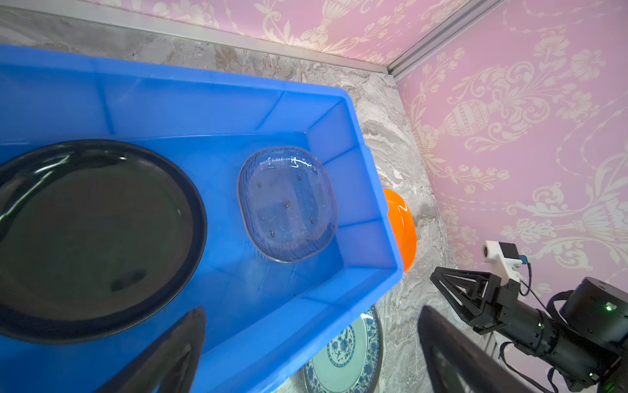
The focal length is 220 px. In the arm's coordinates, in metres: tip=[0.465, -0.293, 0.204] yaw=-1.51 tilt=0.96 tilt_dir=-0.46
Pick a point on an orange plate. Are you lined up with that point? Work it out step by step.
Orange plate: at (400, 216)
Spot straight below the gripper: (209, 293)
Gap right in the image ~ 0.352 m
Gap up in the image ~ 0.121 m
Image right, in the arm's axes = (cos(yaw), sin(yaw)) = (cos(-1.51), sin(-1.51)) = (0.061, -0.998)
Image up, in the arm's axes = (-sin(yaw), cos(yaw)) = (0.998, 0.061)
Move = gap right * image right + gap up * image up = 0.352 * (0.061, -0.998) + 0.121 * (0.998, 0.061) = (0.142, -0.344) m
New position = tip + move = (0.465, -0.293) + (0.142, -0.344) = (0.607, -0.637) m
Distance to move = sqrt(0.142**2 + (-0.344)**2) = 0.372 m
Lined up (within 0.02 m)? 0.372 >= 0.02, so no
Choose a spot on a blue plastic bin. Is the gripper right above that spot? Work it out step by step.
Blue plastic bin: at (201, 116)
Spot straight below the gripper: (209, 293)
Gap right in the image ~ -0.039 m
Gap up in the image ~ 0.161 m
Image right, in the arm's axes = (cos(yaw), sin(yaw)) = (cos(-1.51), sin(-1.51)) = (0.061, -0.998)
Image up, in the arm's axes = (-sin(yaw), cos(yaw)) = (0.998, 0.061)
Move = gap right * image right + gap up * image up = -0.039 * (0.061, -0.998) + 0.161 * (0.998, 0.061) = (0.158, 0.049) m
New position = tip + move = (0.465, -0.293) + (0.158, 0.049) = (0.623, -0.244) m
Distance to move = sqrt(0.158**2 + 0.049**2) = 0.165 m
Lined up (within 0.02 m)? 0.165 >= 0.02, so no
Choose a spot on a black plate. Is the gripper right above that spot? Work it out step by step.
Black plate: at (103, 223)
Spot straight below the gripper: (209, 293)
Gap right in the image ~ -0.095 m
Gap up in the image ~ 0.056 m
Image right, in the arm's axes = (cos(yaw), sin(yaw)) = (cos(-1.51), sin(-1.51)) = (0.061, -0.998)
Image up, in the arm's axes = (-sin(yaw), cos(yaw)) = (0.998, 0.061)
Move = gap right * image right + gap up * image up = -0.095 * (0.061, -0.998) + 0.056 * (0.998, 0.061) = (0.050, 0.098) m
New position = tip + move = (0.465, -0.293) + (0.050, 0.098) = (0.515, -0.195) m
Distance to move = sqrt(0.050**2 + 0.098**2) = 0.110 m
Lined up (within 0.02 m)? 0.110 >= 0.02, so no
